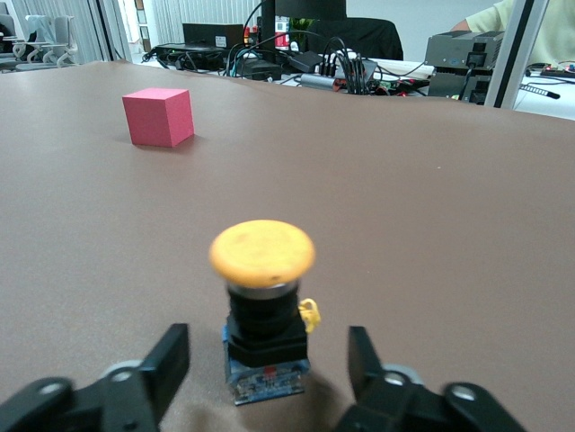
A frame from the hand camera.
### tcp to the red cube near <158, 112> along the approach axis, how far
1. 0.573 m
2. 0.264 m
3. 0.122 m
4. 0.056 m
2.

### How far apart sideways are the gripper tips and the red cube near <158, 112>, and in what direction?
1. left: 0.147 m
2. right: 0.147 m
1.

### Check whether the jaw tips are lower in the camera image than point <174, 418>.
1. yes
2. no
2.

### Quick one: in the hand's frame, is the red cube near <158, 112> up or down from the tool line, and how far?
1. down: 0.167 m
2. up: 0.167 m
2.

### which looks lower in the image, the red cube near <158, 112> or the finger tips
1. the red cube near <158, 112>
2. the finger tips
2.

